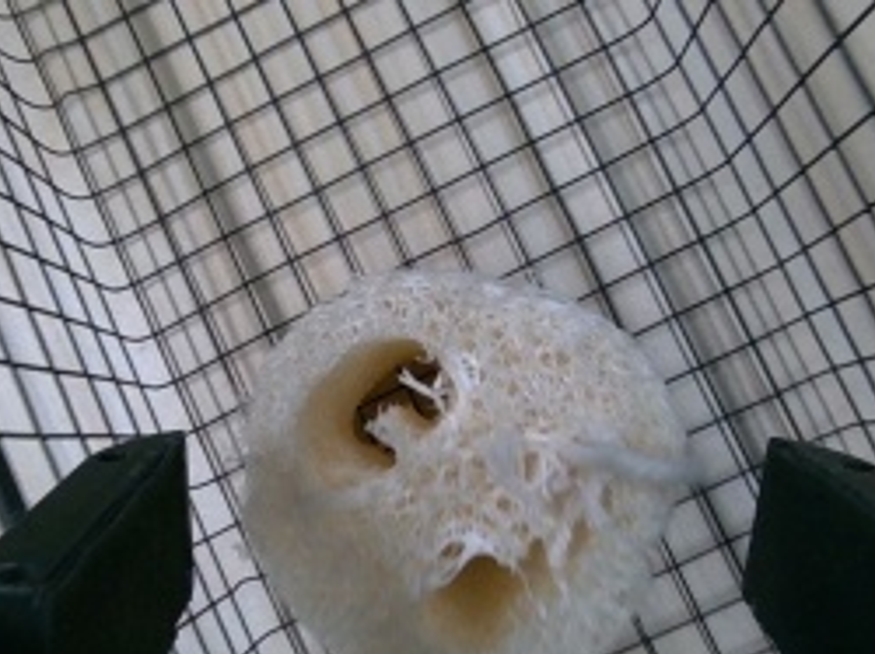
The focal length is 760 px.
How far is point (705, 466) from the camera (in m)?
0.177
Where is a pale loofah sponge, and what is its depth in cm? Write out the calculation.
Pixel: (463, 435)
Endpoints: (257, 397), (646, 564)
Apparent span = sqrt((646 - 257)^2 + (564 - 397)^2) = 423 px
Physical span: about 5.7 cm
Depth = focal length * physical span / apparent span = 760 * 5.7 / 423 = 10.2 cm
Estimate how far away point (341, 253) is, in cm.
18.7
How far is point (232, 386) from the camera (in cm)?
18.9
